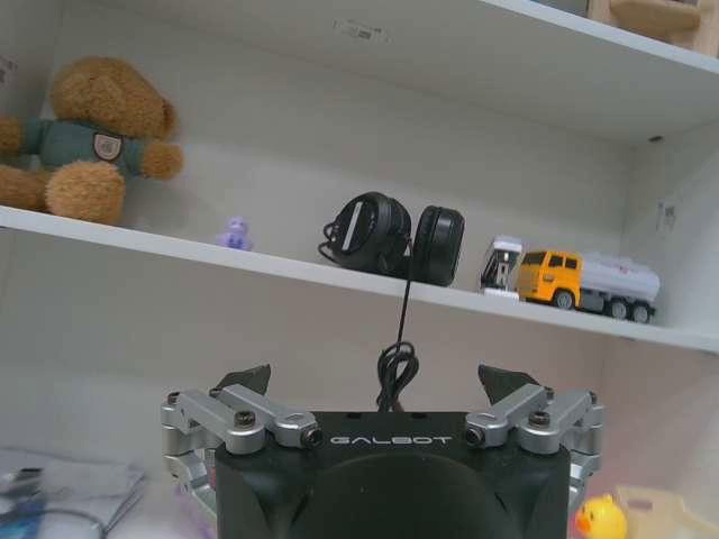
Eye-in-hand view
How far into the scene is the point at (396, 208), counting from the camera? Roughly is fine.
About 49 centimeters from the camera.

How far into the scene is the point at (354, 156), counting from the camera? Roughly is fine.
About 70 centimeters from the camera.

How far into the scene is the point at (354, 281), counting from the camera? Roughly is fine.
About 45 centimeters from the camera.

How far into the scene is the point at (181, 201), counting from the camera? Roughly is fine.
About 66 centimeters from the camera.

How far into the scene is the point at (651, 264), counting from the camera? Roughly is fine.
About 71 centimeters from the camera.

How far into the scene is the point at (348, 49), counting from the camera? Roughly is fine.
About 64 centimeters from the camera.

